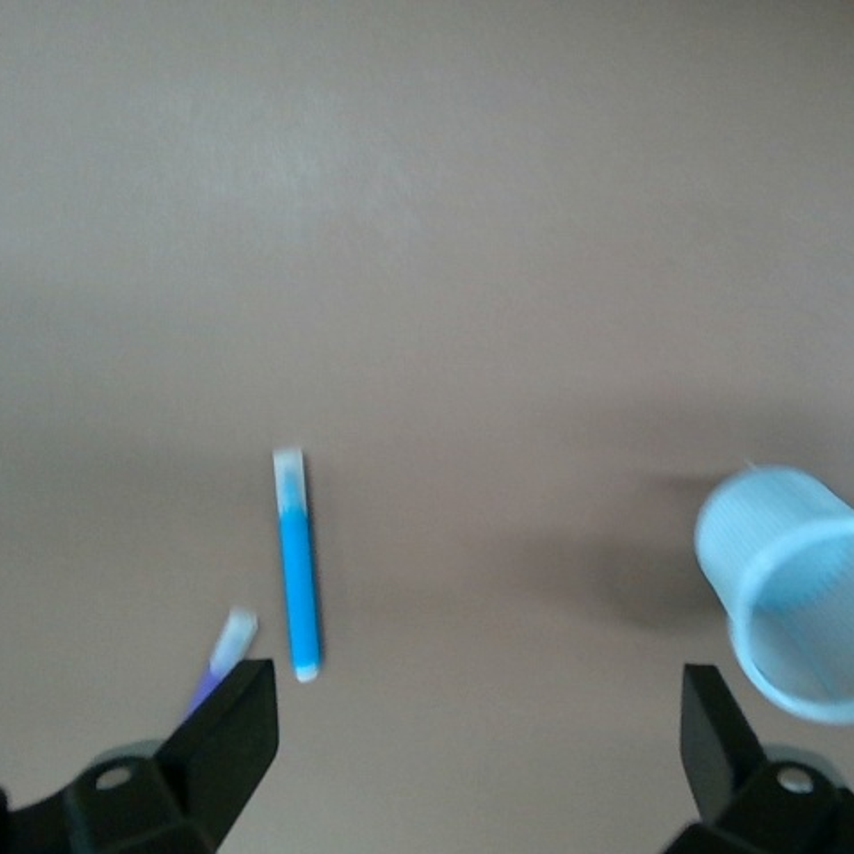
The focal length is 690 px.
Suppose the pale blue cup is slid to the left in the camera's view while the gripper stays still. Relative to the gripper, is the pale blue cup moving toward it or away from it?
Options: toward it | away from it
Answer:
toward it
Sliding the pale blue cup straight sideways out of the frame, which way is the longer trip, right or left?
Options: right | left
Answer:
left
